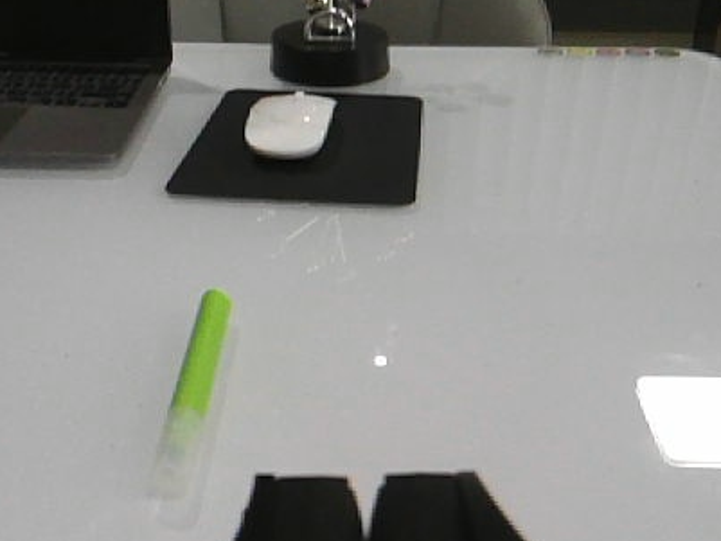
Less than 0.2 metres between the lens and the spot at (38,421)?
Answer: nope
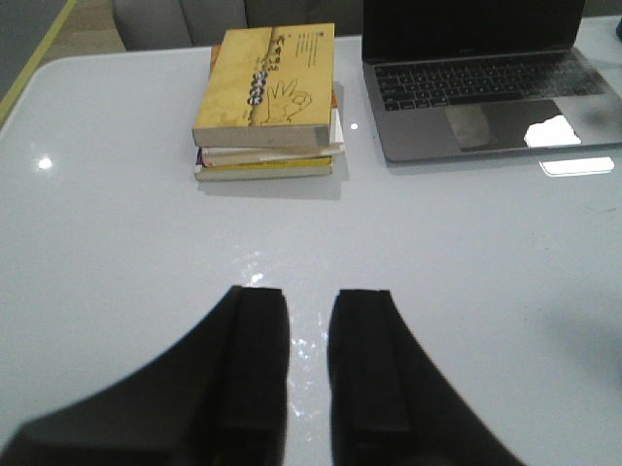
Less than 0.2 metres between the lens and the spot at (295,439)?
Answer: nope
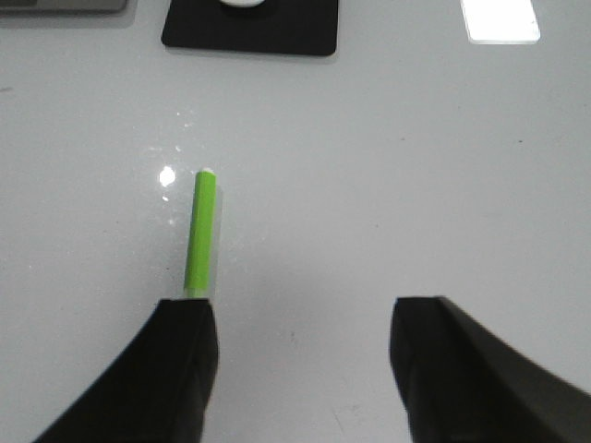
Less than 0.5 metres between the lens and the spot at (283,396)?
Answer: yep
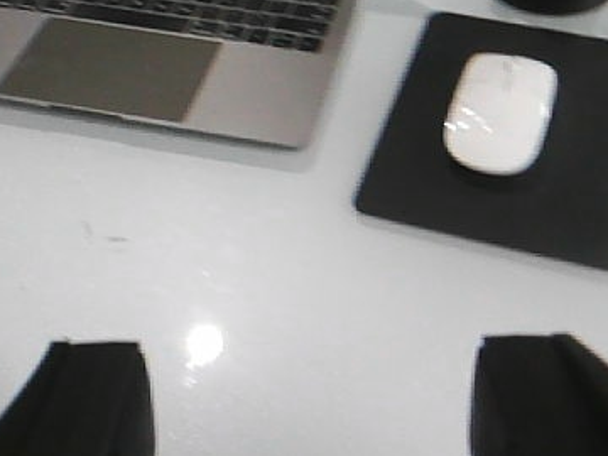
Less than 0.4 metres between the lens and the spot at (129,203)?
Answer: nope
